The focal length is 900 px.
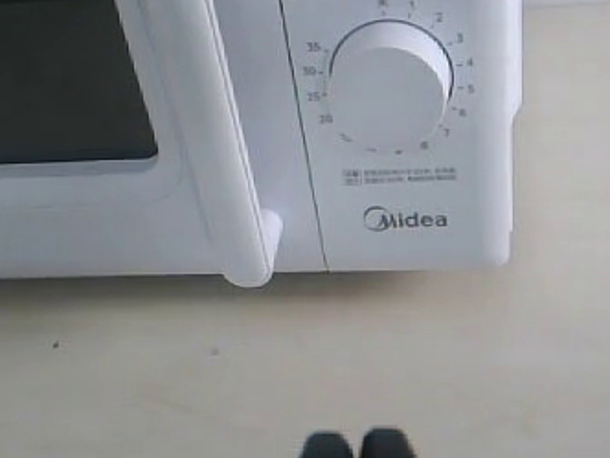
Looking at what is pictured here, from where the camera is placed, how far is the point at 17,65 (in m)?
0.369

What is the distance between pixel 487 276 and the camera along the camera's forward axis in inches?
16.40

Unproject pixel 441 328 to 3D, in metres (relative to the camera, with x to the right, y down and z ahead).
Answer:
(0.060, 0.043, 0.392)

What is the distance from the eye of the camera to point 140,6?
0.332 m

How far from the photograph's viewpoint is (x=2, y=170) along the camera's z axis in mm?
402

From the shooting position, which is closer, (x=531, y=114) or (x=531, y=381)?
(x=531, y=381)

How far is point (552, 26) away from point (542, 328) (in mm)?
328

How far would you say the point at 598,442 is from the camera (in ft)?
1.069

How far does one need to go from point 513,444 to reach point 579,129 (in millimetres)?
245

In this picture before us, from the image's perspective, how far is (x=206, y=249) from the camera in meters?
0.399

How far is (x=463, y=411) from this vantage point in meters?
0.350

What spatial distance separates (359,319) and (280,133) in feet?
0.316

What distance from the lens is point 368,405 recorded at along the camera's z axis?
36.0 cm

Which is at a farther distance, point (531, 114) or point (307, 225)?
point (531, 114)

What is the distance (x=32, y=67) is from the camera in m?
0.369

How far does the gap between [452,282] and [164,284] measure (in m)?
0.142

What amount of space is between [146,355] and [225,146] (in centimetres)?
12.7

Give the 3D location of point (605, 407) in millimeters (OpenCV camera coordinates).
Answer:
(115, 68, 339)

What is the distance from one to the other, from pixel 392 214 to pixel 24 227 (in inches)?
6.38

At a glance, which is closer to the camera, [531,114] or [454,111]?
[454,111]

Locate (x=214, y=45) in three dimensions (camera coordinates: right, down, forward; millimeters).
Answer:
(-30, -61, 305)
